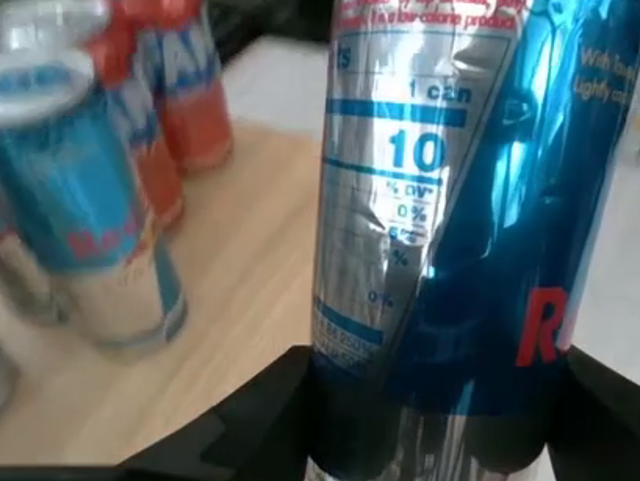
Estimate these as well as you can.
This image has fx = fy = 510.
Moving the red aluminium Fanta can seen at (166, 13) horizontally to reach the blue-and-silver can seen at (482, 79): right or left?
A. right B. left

A.

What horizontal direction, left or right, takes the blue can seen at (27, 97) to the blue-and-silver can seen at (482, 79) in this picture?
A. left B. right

B.

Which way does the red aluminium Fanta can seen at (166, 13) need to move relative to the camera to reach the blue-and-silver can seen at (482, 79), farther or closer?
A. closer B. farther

A.

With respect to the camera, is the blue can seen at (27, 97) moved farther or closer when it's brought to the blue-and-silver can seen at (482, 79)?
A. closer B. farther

A.

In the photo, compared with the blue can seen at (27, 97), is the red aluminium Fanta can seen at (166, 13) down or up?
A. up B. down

A.

